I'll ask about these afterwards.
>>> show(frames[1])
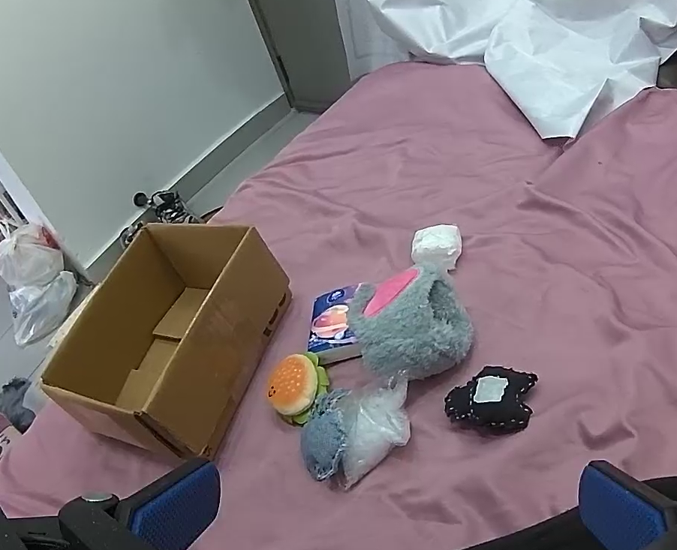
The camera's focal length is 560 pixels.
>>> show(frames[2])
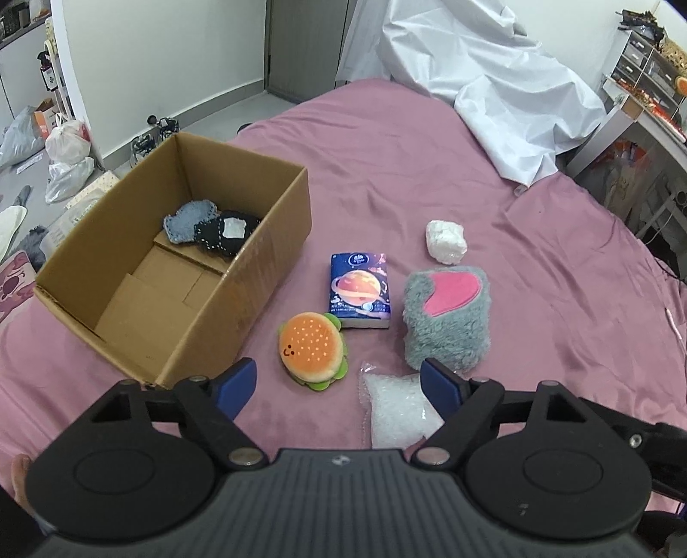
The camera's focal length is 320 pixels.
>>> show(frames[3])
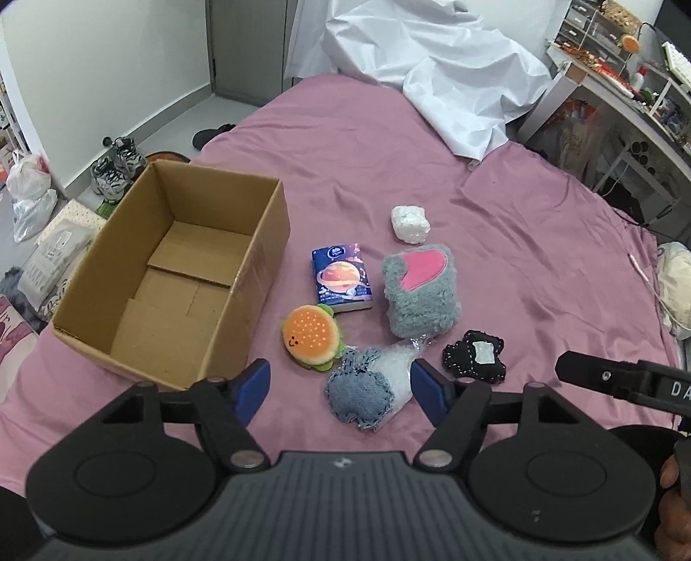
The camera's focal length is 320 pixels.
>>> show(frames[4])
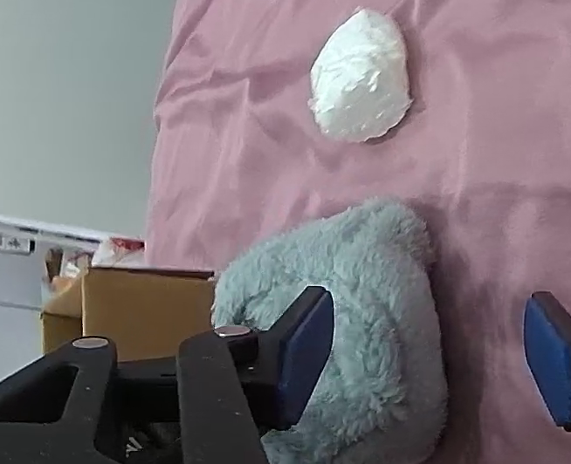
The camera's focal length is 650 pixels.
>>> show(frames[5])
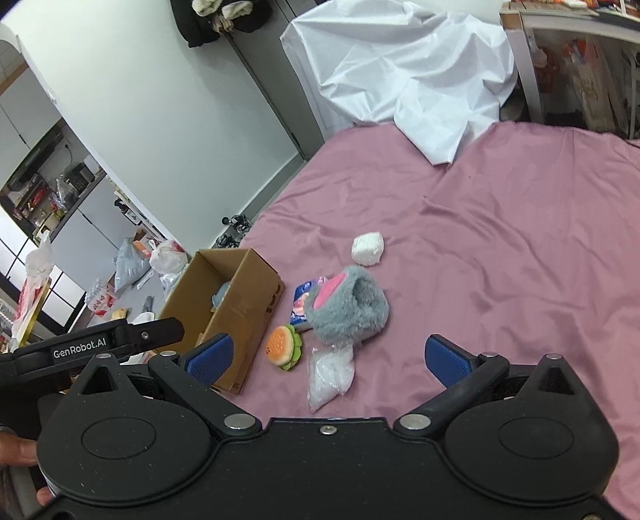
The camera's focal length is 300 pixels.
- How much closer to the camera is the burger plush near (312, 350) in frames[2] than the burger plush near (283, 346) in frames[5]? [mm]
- 127 mm.
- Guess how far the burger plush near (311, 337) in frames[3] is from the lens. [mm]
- 276 mm.
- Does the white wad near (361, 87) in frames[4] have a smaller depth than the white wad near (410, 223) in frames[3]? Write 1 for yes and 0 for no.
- 1
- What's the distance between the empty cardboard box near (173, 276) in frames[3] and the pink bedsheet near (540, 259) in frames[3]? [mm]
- 455 mm.
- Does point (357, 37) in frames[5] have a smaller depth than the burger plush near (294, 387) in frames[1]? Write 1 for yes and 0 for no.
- 0
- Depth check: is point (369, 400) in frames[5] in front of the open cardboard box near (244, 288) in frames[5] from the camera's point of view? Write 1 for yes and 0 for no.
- 1
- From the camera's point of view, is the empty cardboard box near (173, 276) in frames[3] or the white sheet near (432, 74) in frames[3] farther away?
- The white sheet.
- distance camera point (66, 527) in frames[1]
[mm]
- 75 mm.
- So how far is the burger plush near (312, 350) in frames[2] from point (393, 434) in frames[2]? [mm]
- 86 mm.
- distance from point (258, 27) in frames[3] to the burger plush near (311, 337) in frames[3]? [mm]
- 1380 mm.
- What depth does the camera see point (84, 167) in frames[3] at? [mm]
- 905 mm.
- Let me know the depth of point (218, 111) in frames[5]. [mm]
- 1342 mm.
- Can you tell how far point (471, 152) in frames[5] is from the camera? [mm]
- 442 mm.
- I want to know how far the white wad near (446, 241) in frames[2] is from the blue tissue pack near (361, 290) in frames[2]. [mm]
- 103 mm.
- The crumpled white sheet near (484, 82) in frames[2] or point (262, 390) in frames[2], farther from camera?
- The crumpled white sheet near (484, 82) in frames[2].
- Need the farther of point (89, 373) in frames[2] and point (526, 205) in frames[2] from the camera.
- Point (526, 205) in frames[2].
